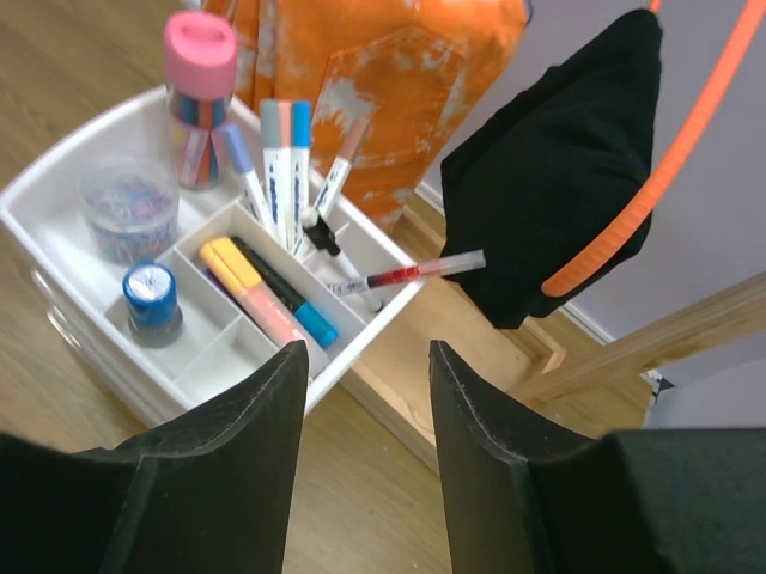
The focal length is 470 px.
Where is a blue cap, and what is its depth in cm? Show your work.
Location: (302, 108)
Edge pixels: (301, 101), (301, 146)
Apparent size = 146 - 101 = 45 px
Physical size: about 2.9 cm
Depth = focal length * physical size / apparent size = 470 * 2.9 / 45 = 30.3 cm
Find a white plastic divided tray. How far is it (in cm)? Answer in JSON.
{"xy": [222, 347], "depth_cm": 30.8}
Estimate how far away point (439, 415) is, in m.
0.118
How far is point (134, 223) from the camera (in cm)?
29.6
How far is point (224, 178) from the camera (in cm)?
36.7
